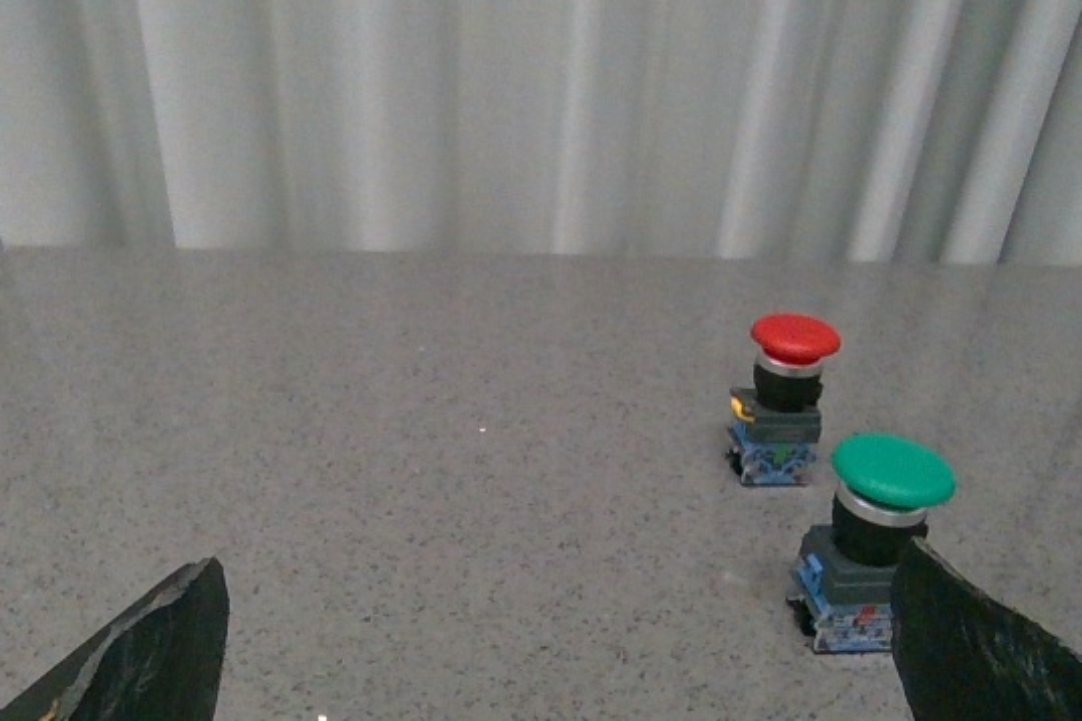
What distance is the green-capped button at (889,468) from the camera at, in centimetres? Roughly 26.3cm from the viewpoint.
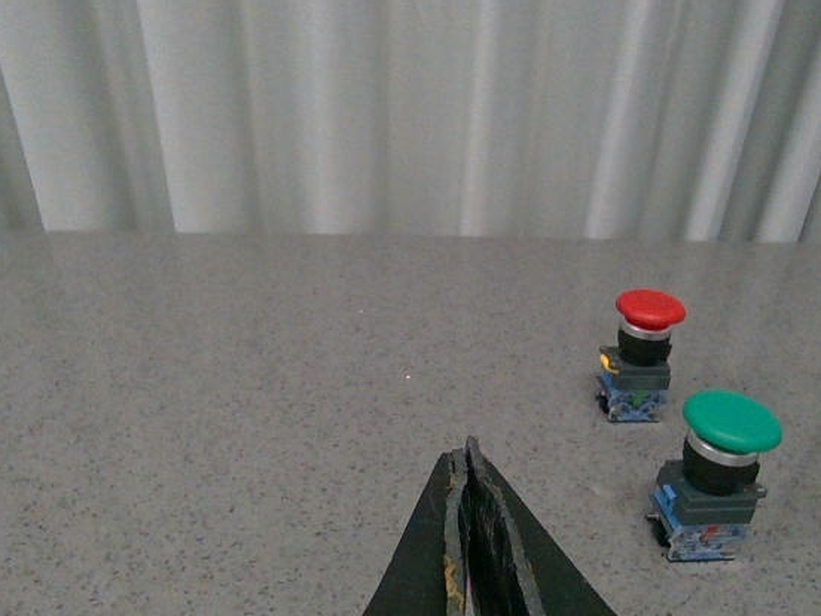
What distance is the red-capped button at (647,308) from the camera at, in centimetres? Roughly 33.5cm from the viewpoint.
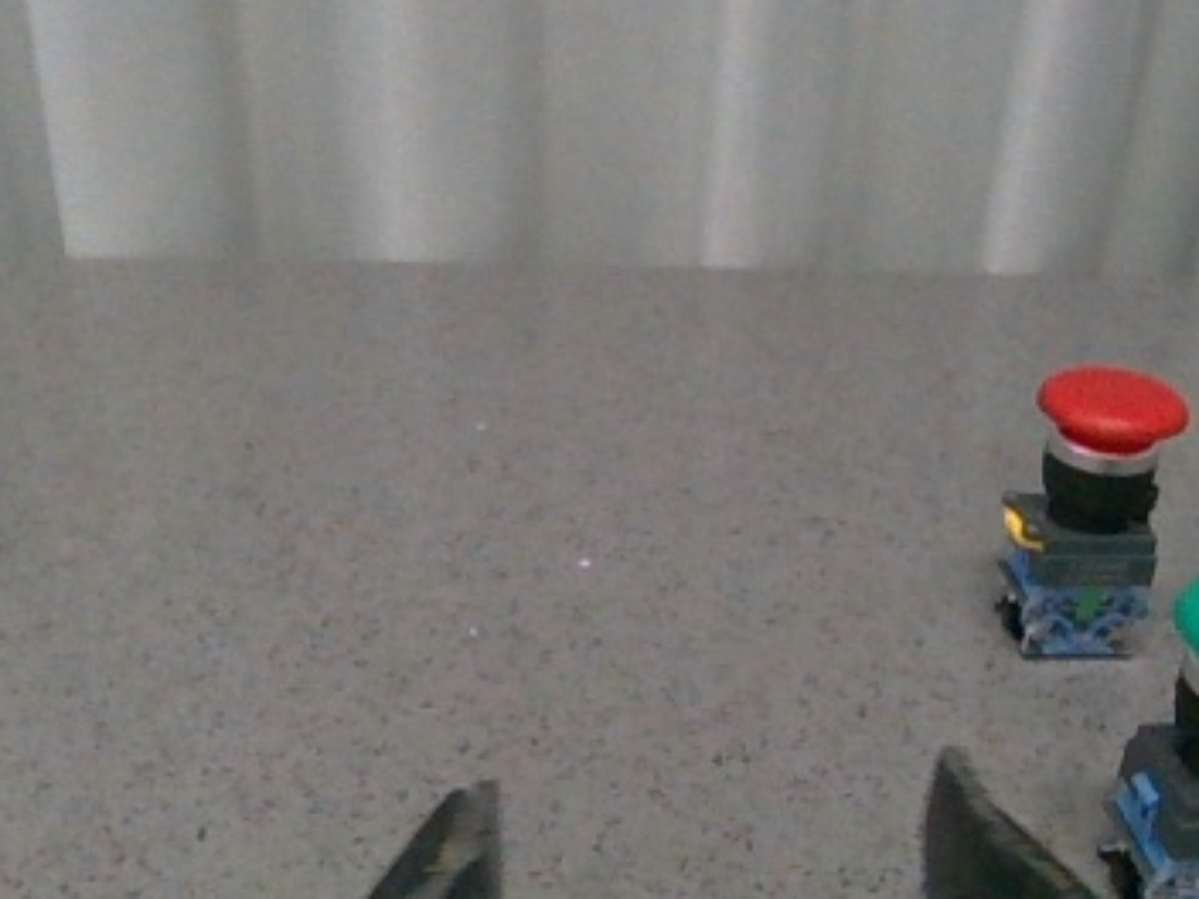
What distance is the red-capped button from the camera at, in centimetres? Roughly 35.2cm from the viewpoint.
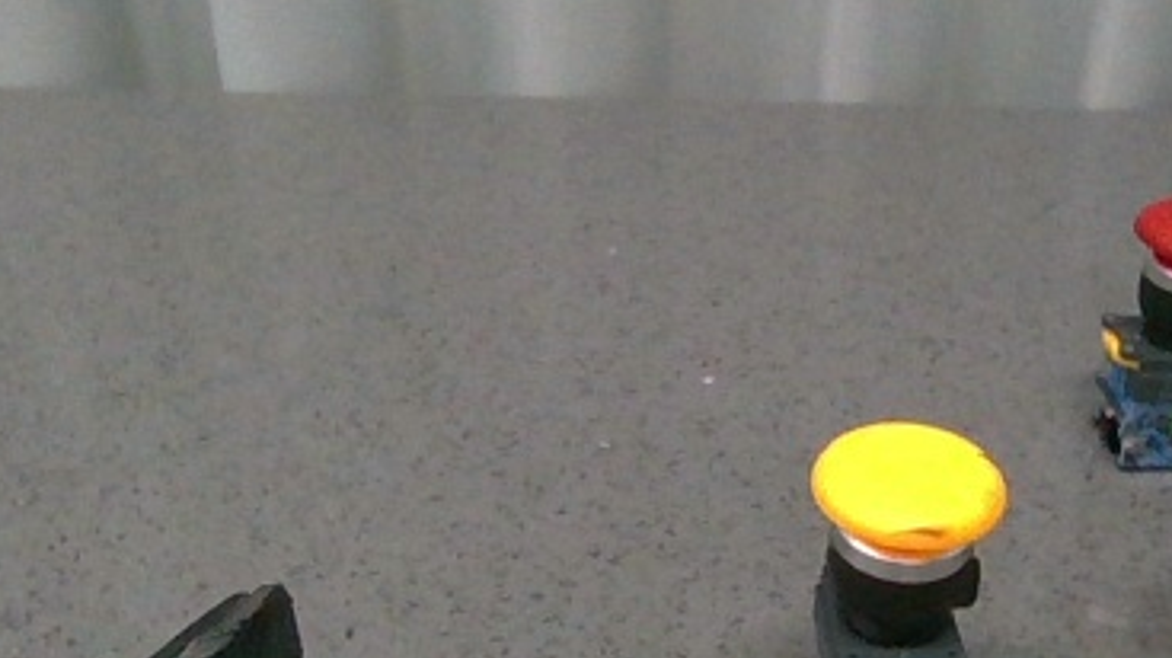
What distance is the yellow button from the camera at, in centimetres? Roughly 25.2cm from the viewpoint.
